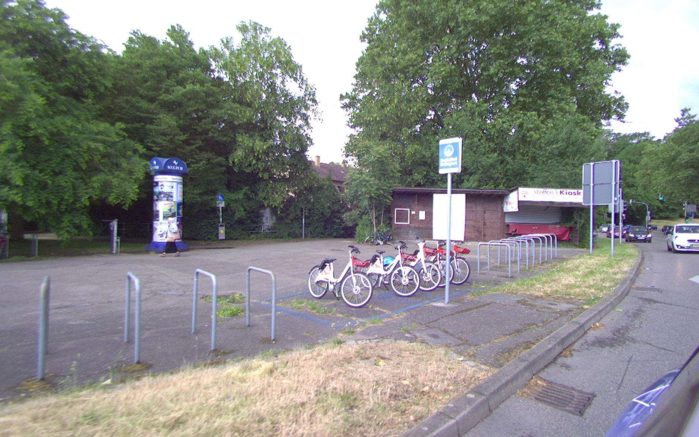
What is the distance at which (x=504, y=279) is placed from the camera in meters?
9.53

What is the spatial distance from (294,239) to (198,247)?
7725 mm

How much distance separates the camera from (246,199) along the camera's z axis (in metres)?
23.8

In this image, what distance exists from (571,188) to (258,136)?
16.5m

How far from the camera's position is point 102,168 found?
15.7m

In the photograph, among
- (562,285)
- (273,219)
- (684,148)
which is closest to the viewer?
(562,285)

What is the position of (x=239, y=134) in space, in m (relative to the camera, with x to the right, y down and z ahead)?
(-6.02, -4.44, 20.26)

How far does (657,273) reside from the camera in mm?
10394

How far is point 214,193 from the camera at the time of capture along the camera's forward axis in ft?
72.7

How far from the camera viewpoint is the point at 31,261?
40.1 feet

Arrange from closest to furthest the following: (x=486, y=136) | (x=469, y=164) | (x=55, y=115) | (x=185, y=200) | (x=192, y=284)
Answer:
(x=192, y=284) < (x=55, y=115) < (x=185, y=200) < (x=469, y=164) < (x=486, y=136)

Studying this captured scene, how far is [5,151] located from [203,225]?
10.4 meters

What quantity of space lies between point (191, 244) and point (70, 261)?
8.67 m

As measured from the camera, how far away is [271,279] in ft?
32.5

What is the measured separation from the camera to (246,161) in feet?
67.3

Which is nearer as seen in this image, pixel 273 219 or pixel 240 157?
pixel 240 157

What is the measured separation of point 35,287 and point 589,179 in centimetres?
1805

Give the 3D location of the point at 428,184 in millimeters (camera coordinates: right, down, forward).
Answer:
(4487, -1835, 21073)

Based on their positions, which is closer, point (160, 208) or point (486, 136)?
point (160, 208)

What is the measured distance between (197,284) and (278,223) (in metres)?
16.9

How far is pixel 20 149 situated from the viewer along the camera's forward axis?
13180 millimetres

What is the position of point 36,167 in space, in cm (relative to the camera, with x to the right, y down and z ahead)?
(-1142, -180, 1346)

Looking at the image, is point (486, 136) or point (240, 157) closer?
point (240, 157)
